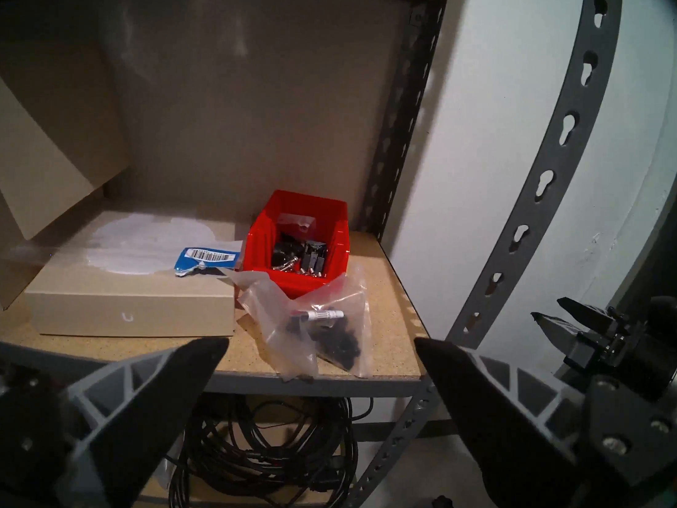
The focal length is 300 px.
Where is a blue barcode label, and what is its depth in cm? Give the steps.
Pixel: (205, 258)
Edge pixels: (175, 263), (238, 254)
Apparent size = sqrt((238 - 175)^2 + (263 - 254)^2) = 64 px
True size: about 6.0 cm
Depth = focal length * true size / apparent size = 300 * 6.0 / 64 = 28.1 cm
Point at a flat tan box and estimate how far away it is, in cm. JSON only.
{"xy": [132, 296], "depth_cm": 23.0}
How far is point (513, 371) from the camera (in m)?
0.077
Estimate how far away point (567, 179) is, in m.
0.168
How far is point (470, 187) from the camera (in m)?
0.528
